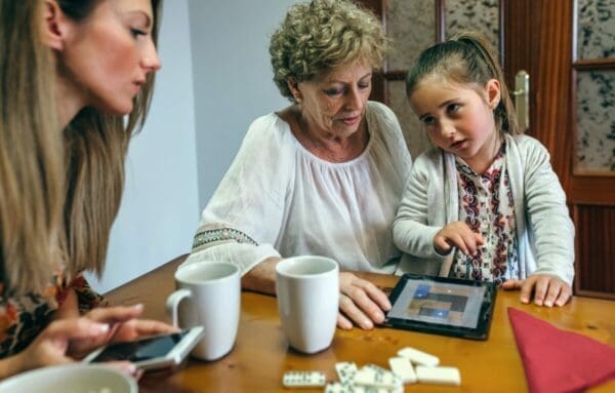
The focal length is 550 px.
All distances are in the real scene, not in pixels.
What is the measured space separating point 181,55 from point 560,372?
269 centimetres

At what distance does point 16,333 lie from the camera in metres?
0.87

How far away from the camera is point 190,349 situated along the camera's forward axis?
685 mm

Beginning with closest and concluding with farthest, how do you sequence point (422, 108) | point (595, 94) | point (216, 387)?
point (216, 387) → point (422, 108) → point (595, 94)

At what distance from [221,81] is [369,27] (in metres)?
1.81

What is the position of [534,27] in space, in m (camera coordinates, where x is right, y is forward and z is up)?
(0.93, 2.24, 0.69)

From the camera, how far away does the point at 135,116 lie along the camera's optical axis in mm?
1010

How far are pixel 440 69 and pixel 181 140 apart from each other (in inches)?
77.0

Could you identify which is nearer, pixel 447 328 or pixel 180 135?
pixel 447 328

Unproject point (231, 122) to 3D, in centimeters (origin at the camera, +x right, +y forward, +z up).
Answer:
(-43, 305, 41)

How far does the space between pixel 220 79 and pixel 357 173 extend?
1799mm

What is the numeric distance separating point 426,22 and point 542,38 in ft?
1.59

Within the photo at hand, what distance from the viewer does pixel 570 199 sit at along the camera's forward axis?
91.3 inches

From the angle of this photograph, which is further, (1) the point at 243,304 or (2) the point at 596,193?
(2) the point at 596,193

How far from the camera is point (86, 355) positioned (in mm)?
767

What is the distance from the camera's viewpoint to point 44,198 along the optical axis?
2.49 ft

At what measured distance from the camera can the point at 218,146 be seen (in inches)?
122

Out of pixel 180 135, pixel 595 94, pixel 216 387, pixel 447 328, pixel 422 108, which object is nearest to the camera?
pixel 216 387

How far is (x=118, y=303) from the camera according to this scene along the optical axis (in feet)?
3.47

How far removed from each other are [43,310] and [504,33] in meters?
2.07

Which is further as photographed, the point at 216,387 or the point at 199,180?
the point at 199,180

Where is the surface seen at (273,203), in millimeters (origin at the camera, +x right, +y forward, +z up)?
(-83, 1318, -17)

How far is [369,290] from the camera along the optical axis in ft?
3.10
